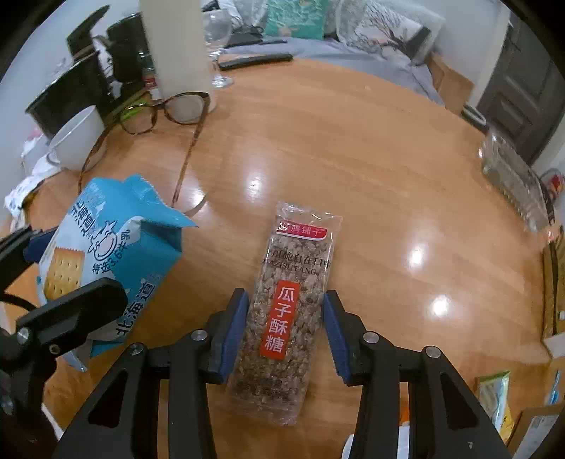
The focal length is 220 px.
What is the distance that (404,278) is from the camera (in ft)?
0.443

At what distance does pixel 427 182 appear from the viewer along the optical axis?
7.08 inches

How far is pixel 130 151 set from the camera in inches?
7.66

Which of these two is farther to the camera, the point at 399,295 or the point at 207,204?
the point at 207,204

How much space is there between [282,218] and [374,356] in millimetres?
96

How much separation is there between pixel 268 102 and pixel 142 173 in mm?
172

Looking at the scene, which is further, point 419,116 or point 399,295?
point 419,116

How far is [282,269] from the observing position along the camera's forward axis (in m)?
0.121

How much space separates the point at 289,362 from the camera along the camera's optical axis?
3.94 inches

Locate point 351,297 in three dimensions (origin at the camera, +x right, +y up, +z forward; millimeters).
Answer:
(45, -36, 130)

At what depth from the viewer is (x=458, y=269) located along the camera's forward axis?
0.451ft

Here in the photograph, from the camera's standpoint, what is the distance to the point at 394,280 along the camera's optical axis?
134mm

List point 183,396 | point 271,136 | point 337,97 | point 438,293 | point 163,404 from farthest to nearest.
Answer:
point 337,97, point 271,136, point 438,293, point 163,404, point 183,396

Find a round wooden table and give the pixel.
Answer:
[353,148]

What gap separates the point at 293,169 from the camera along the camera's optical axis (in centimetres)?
17.7

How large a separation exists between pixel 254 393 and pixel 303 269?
0.245 feet

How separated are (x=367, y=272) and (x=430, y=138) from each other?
0.766 ft

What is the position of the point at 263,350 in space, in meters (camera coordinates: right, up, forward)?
(-0.010, -0.057, 0.104)
